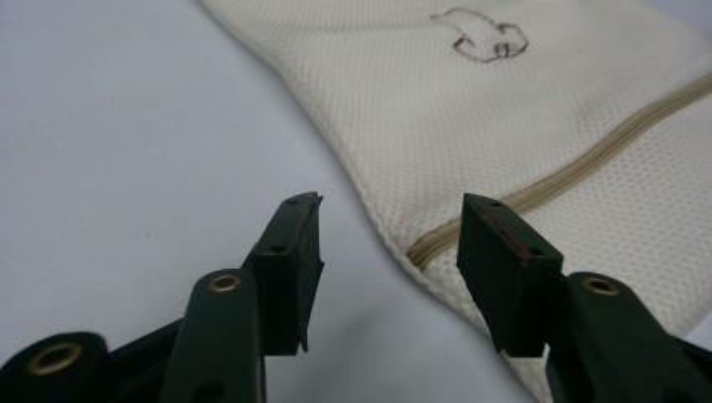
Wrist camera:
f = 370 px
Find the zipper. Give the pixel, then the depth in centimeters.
(573, 168), 20.4 centimetres
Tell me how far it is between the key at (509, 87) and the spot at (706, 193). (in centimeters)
I don't see the key anywhere in the frame.
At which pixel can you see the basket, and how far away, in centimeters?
I can't see the basket here.
